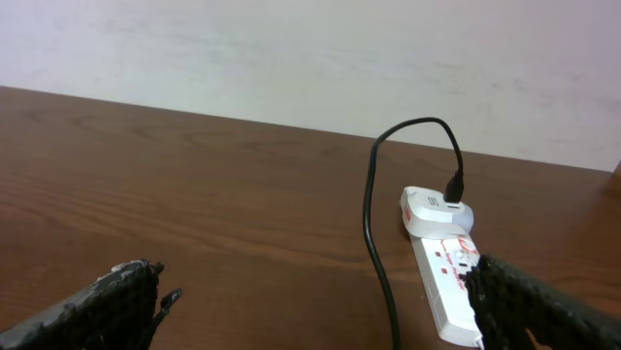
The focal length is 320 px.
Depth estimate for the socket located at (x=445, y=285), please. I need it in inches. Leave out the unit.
11.3
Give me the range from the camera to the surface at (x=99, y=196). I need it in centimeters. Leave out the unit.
38.5
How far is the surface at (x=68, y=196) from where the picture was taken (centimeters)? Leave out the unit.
37.8
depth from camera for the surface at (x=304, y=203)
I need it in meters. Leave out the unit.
0.411
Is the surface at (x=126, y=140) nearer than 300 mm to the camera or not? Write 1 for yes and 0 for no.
0
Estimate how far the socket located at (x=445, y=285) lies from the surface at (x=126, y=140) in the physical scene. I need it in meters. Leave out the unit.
0.507
